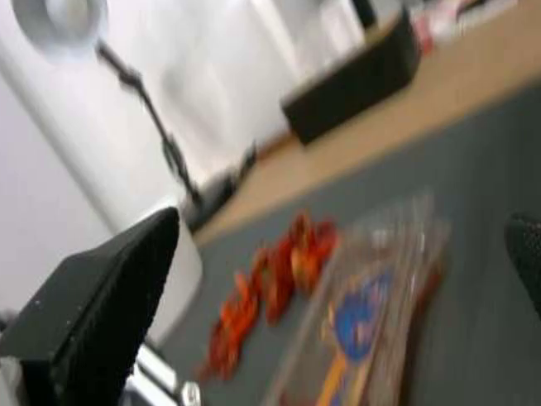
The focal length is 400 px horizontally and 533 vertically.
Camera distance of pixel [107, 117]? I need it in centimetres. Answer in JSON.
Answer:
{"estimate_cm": 115.8}
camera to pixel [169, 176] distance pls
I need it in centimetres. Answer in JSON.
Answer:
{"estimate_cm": 115.2}
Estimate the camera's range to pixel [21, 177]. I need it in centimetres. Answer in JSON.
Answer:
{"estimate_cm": 124.8}
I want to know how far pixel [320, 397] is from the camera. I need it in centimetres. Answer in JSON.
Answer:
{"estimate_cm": 26.8}
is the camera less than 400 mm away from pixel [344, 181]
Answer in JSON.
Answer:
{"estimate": false}
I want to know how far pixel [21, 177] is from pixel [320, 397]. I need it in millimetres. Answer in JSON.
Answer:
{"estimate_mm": 1250}
